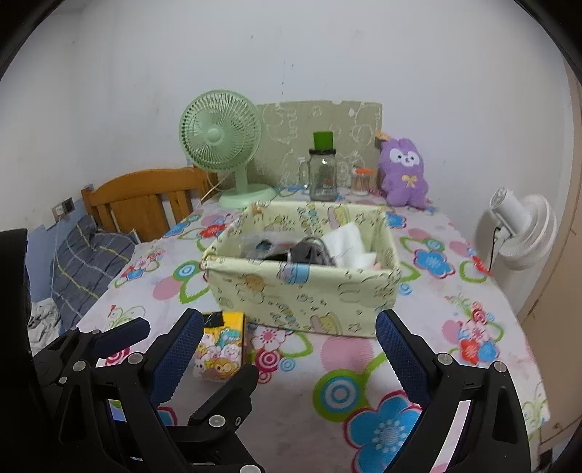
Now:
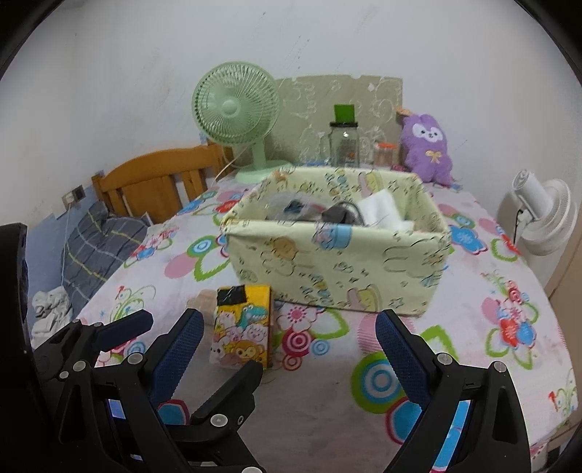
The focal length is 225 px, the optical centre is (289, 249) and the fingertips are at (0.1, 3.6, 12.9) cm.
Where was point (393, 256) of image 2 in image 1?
[347, 290]
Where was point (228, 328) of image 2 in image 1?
[208, 347]
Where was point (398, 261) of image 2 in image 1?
[351, 294]
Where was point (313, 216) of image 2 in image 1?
[281, 251]
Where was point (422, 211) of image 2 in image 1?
[382, 245]
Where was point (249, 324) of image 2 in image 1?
[225, 344]
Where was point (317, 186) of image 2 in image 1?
[290, 219]
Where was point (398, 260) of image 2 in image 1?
[351, 293]
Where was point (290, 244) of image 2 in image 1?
[258, 279]
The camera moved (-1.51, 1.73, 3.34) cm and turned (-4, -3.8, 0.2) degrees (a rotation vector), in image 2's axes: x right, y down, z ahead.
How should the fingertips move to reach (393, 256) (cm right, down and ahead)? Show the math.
Same point in image 1: (347, 290)
Lens distortion: too large to triangulate
Estimated depth ≈ 15.8 cm
Right of the camera ≈ 8.0 cm
Down from the camera ≈ 0.5 cm
From the fingertips = (right, down, depth) - fingertips = (8.0, 0.5, 15.8) - (0.1, 3.6, 12.9) = (7.9, -3.1, 2.9) cm
If I closed now, would that point be between the fingertips? no
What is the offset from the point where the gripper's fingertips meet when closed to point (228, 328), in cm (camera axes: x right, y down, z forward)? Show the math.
Same point in image 1: (208, 347)
Lens distortion: too large to triangulate
Estimated depth ≈ 17.9 cm
Right of the camera ≈ -5.2 cm
Down from the camera ≈ 6.8 cm
From the fingertips = (right, down, depth) - fingertips = (-5.2, 6.8, 17.9) - (0.1, 3.6, 12.9) = (-5.3, 3.2, 5.0) cm
If I closed now, would that point be between the fingertips? no
